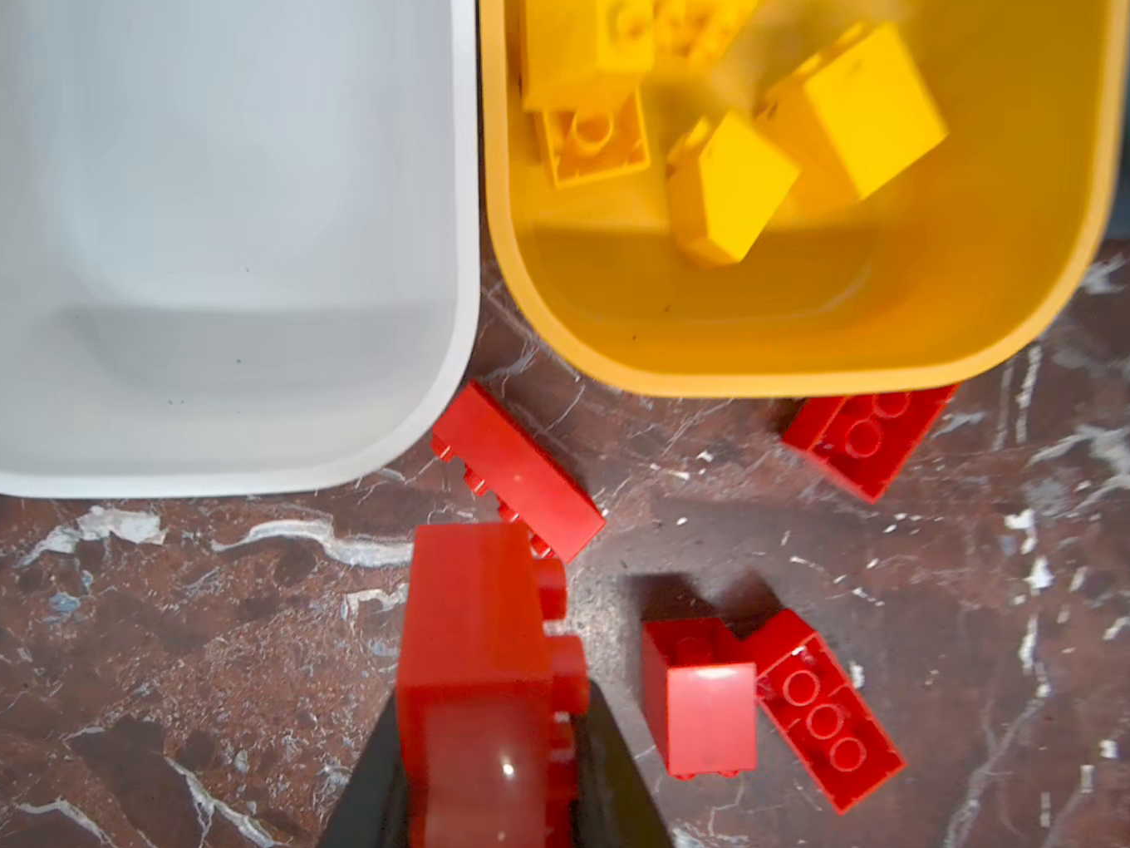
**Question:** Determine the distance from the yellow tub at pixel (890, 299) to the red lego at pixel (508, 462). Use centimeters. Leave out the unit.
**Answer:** 14.3

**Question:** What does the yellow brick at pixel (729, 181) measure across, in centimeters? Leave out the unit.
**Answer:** 3.8

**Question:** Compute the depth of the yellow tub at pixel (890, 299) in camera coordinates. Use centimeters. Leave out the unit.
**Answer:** 19.5

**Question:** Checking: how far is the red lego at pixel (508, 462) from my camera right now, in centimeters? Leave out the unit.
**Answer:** 18.4

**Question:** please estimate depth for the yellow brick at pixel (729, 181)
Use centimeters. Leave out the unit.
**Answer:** 17.4

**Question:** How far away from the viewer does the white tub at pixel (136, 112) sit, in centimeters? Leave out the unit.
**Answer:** 19.5

